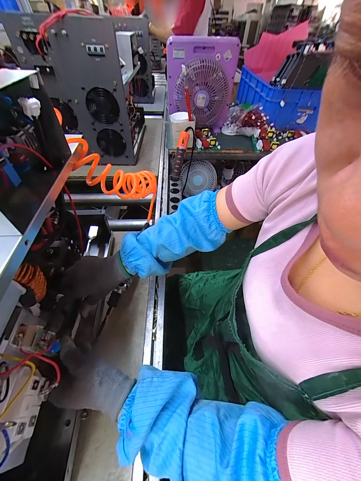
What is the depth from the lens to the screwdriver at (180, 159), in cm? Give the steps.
Opposite edges: (185, 130), (174, 181)
Physical span parallel to the image plane ≈ 22.7 cm
Apparent span = √((185 - 174)² + (181 - 130)²) = 52 px
Focal length ≈ 190 px
Distance = focal length · physical span / apparent span = 190 · 22.7 / 52 = 82.9 cm
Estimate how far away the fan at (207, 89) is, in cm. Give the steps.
Opposite edges: (214, 36), (214, 132)
Physical span parallel to the image plane ≈ 45.9 cm
Apparent span = 132 - 36 = 96 px
Distance = focal length · physical span / apparent span = 190 · 45.9 / 96 = 90.8 cm
